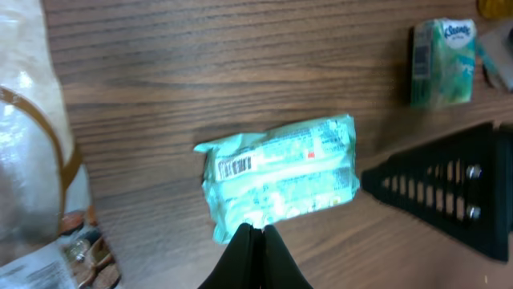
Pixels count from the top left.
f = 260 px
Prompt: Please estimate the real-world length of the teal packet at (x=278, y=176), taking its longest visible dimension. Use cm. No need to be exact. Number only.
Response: 12

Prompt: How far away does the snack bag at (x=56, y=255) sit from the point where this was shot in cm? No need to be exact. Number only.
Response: 15

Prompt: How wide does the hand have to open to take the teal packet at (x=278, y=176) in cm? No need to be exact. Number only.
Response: 7

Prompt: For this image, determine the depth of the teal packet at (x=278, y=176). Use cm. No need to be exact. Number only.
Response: 20

